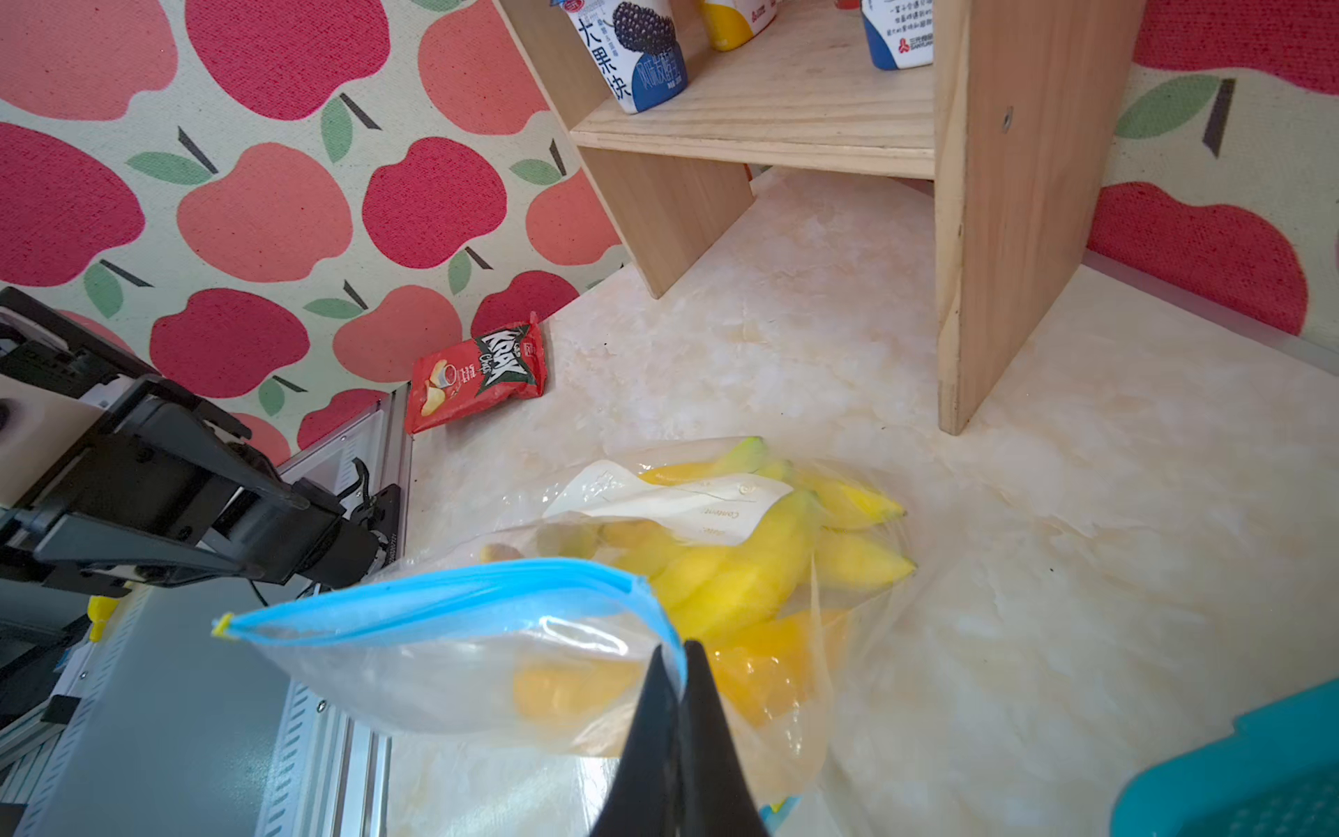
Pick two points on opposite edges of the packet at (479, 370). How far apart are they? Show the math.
Physical span ≈ 19.0 cm
Edge pixels: (410, 391), (544, 352)
Apparent span = √((544 - 410)² + (391 - 352)²) = 140 px
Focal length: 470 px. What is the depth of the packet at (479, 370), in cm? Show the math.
Depth = focal length × physical span / apparent span = 470 × 19.0 / 140 = 63.8 cm
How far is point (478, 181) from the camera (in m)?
0.642
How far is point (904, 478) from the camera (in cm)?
35.5
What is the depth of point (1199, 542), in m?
0.268
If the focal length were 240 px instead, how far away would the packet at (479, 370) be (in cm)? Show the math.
Depth = focal length × physical span / apparent span = 240 × 19.0 / 140 = 32.6 cm
